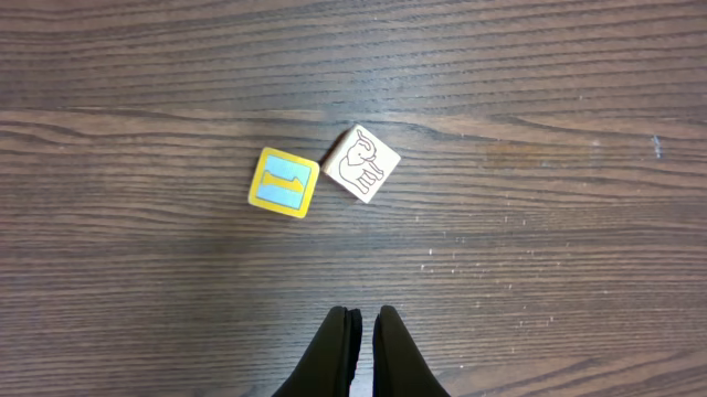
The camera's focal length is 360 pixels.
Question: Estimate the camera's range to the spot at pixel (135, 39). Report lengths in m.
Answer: 0.19m from the camera.

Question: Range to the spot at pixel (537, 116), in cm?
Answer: It's 23cm away.

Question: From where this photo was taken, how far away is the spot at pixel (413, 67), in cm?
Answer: Estimated at 21cm.

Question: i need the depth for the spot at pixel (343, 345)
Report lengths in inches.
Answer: Somewhere near 3in.

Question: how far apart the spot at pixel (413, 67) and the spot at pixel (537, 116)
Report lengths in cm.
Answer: They're about 9cm apart.

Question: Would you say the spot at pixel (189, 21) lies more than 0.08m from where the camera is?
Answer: Yep

